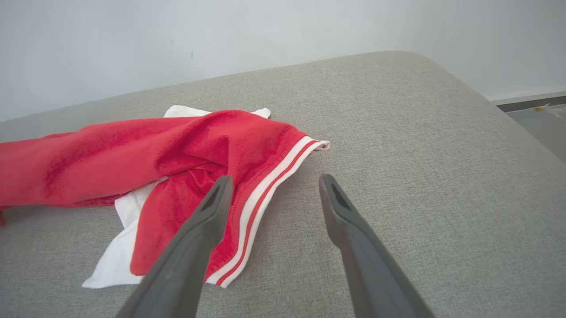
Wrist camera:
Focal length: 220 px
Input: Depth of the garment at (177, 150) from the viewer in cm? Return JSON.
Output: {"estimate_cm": 18.5}
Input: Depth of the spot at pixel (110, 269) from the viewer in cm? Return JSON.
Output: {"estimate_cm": 16.1}
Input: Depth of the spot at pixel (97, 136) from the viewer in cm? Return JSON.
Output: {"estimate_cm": 18.8}
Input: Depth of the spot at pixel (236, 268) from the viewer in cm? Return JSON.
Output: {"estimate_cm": 15.0}
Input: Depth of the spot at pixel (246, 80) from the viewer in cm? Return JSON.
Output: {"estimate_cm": 36.7}
